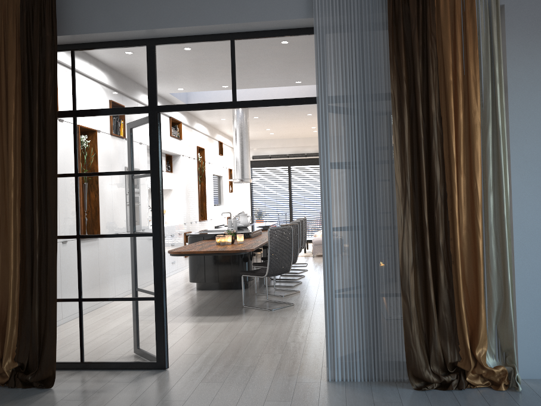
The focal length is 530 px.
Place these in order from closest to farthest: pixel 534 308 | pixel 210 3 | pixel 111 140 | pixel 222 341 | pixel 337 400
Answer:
1. pixel 337 400
2. pixel 534 308
3. pixel 210 3
4. pixel 111 140
5. pixel 222 341

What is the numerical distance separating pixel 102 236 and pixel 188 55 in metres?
1.65

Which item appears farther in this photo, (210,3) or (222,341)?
(222,341)

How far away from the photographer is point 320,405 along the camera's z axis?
11.3 ft

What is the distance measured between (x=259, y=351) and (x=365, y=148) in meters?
2.09

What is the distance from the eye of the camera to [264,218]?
17.3 m

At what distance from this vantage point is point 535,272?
12.3 ft

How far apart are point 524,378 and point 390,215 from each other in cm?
151

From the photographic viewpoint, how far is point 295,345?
4.89 metres

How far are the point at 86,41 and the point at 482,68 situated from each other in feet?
10.2

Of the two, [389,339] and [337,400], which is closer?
[337,400]

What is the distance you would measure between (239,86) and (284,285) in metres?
4.67

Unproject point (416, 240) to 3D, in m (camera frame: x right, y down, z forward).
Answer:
(1.03, 0.27, 3.74)

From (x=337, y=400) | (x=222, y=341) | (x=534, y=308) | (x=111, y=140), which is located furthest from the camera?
(x=222, y=341)

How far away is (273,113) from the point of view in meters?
12.0

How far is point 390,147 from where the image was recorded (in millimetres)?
3835

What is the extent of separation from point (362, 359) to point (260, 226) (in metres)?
6.42

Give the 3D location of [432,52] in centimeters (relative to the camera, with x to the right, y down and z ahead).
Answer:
(116, -108, 375)

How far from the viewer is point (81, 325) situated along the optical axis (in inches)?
174

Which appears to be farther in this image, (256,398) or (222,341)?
(222,341)

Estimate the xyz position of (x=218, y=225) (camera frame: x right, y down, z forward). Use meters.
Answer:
(-1.40, 0.62, 14.29)

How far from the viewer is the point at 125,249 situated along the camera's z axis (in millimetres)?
4380

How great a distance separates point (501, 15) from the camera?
3.84 metres
